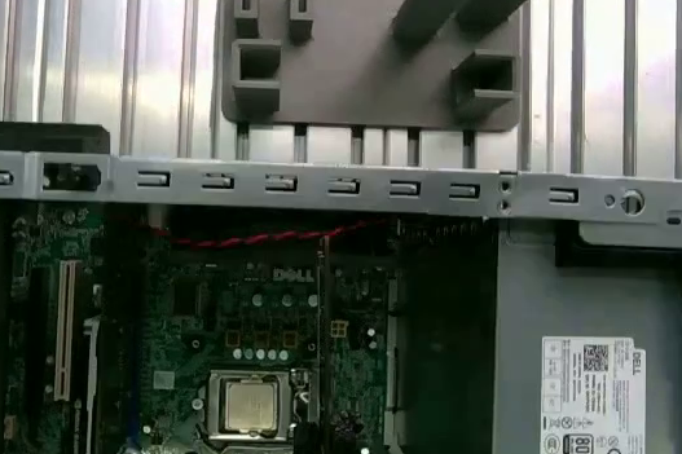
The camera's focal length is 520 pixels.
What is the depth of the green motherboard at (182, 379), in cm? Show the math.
Real size ~ 24.5 cm
Endpoints: (7, 373), (386, 388)
Size in pixels = sqrt((386 - 7)**2 + (388 - 373)**2) = 379 px
Distance = focal length * real size / size in pixels = 520 * 24.5 / 379 = 33.6 cm
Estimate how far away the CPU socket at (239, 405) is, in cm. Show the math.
Real size ~ 5.4 cm
Endpoints: (208, 404), (292, 408)
Size in pixels = sqrt((292 - 208)**2 + (408 - 404)**2) = 84 px
Distance = focal length * real size / size in pixels = 520 * 5.4 / 84 = 33.4 cm
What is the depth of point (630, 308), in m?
0.201
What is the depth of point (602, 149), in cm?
36.1
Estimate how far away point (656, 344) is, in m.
0.201
